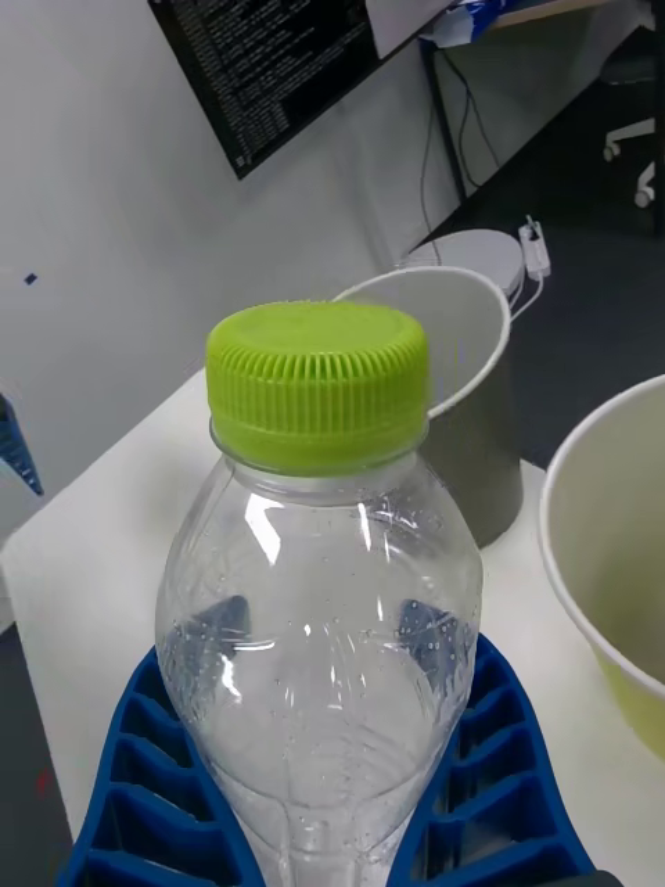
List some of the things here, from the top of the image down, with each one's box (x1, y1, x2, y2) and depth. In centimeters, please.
- black monitor: [148, 0, 381, 179], 143.6 cm
- office chair: [600, 22, 657, 208], 180.7 cm
- white power adapter: [518, 216, 551, 280], 201.0 cm
- white round device: [402, 229, 525, 299], 211.9 cm
- gray paper cup: [337, 267, 522, 546], 43.1 cm
- yellow paper cup: [539, 377, 665, 758], 36.8 cm

